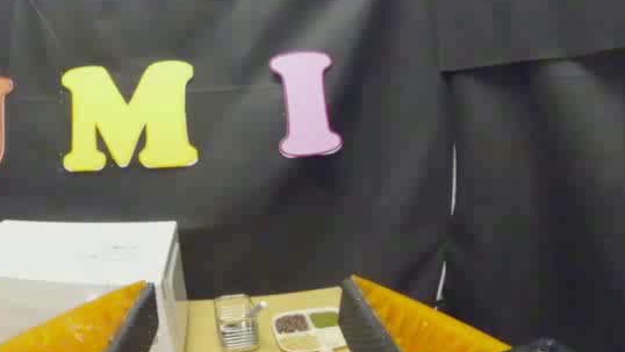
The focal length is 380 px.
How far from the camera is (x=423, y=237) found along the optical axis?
1121 mm

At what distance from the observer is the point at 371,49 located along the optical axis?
0.999 meters

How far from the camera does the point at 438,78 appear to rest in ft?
3.474

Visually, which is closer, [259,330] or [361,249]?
[259,330]

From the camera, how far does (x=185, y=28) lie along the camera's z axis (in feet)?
2.854

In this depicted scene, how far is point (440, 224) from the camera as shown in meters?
1.130

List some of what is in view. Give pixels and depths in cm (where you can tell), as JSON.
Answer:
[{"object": "clear container", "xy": [238, 323]}, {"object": "microwave", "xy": [58, 282], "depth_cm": 42.2}]

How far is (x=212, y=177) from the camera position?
929 mm

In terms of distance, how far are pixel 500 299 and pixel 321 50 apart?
3.073 ft

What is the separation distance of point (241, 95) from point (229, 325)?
2.067 feet

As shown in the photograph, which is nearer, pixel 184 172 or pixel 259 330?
pixel 259 330

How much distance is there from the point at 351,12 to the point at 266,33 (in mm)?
257

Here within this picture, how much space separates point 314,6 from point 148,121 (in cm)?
58.6

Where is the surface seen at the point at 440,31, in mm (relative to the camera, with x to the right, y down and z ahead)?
(412, -477, 1017)

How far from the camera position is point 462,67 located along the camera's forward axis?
0.969 meters

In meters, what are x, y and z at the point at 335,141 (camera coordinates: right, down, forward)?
(0.062, -0.104, 0.996)

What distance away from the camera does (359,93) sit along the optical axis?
39.67 inches
